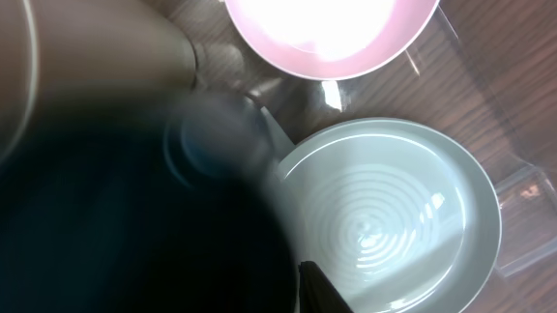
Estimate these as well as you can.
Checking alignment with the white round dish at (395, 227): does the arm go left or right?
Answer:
right
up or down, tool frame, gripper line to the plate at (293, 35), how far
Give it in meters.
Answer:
0.056 up
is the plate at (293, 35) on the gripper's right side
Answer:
Yep.
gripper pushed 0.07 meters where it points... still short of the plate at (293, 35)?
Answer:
Yep.
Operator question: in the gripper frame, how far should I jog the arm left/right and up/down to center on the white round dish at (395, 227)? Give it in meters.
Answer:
0.099 right, 0.087 down
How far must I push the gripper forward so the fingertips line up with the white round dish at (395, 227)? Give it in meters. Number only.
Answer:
0.134
